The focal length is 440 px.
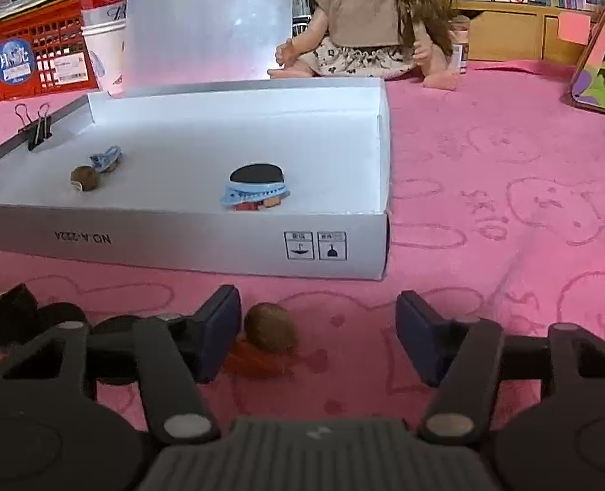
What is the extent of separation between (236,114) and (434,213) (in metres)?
0.224

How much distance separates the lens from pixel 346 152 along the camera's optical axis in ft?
1.039

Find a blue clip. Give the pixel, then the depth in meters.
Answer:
(106, 159), 0.313 meters

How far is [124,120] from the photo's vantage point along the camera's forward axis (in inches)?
16.32

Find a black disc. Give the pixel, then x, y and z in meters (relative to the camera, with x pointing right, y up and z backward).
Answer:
(260, 173), at (-0.027, 0.046, -0.284)

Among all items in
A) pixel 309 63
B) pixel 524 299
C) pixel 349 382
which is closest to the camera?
pixel 349 382

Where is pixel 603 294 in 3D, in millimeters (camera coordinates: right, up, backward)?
(142, -28, -179)

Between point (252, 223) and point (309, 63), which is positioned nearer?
point (252, 223)

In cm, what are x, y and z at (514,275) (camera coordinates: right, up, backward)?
(10.1, -1.7, -19.8)

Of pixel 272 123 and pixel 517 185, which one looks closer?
pixel 517 185

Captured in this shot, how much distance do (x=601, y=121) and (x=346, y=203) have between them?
0.987 ft

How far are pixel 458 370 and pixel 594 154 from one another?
0.320m

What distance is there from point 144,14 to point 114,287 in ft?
1.498

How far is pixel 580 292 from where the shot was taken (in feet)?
0.596

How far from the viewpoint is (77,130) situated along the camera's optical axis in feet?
1.312

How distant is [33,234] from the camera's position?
0.222 m

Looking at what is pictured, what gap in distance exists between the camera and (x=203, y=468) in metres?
0.051

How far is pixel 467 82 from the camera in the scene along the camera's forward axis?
478mm

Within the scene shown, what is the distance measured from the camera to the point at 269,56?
521 millimetres
